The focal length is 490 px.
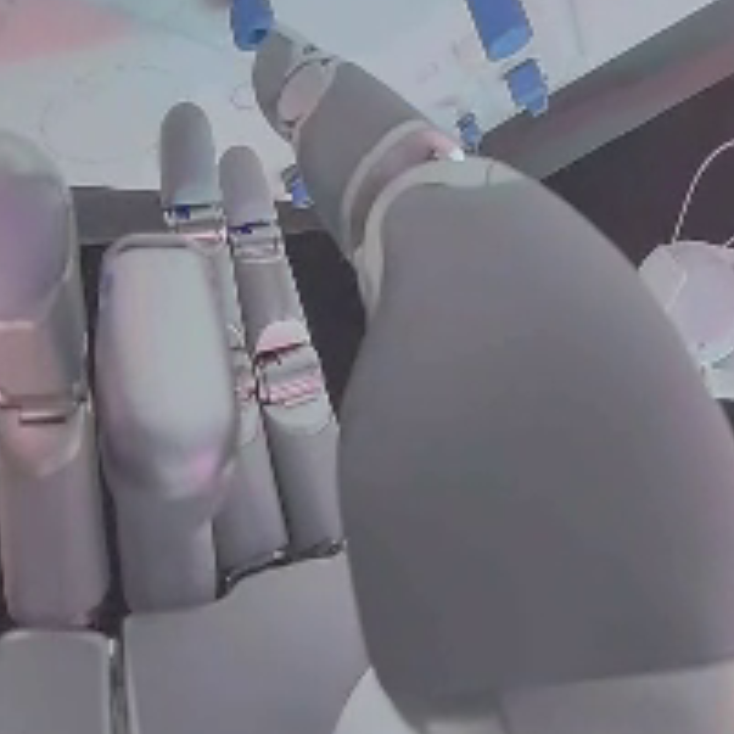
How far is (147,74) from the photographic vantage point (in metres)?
0.163

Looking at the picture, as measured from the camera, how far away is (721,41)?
15.52 inches

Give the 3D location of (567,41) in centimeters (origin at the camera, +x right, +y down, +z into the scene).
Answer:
(12.6, -15.9, 26.2)

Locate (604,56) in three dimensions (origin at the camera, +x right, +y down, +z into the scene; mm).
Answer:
(182, -183, 315)

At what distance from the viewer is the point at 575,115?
1.483 ft

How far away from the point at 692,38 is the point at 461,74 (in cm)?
28.6

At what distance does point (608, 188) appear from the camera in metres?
0.706

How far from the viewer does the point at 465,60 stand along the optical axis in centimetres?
24.1

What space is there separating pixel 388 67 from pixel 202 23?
0.107 meters

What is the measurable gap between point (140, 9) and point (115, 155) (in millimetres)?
104

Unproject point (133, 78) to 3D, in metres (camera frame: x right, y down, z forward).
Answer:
(-0.091, -0.085, 0.162)

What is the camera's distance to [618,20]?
25.3 cm

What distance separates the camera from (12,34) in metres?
0.116

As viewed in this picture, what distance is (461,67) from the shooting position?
247 millimetres

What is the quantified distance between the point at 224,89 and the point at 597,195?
68.9 cm

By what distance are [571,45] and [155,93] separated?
0.826 ft

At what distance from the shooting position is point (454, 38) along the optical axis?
0.715 feet
